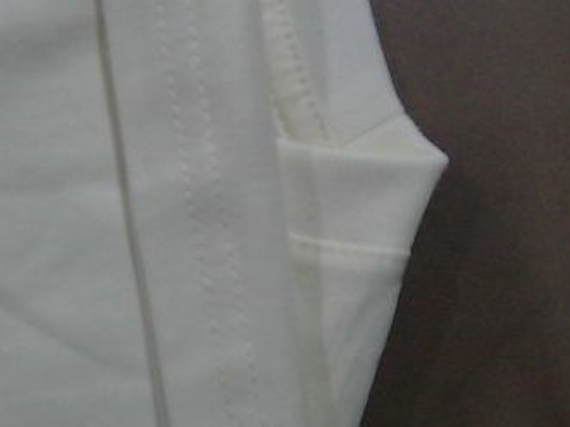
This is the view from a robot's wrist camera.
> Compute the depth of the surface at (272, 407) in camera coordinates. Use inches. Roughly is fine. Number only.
7
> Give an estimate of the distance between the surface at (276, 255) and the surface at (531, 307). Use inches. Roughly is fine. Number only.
2
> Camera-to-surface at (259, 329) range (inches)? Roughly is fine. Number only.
7
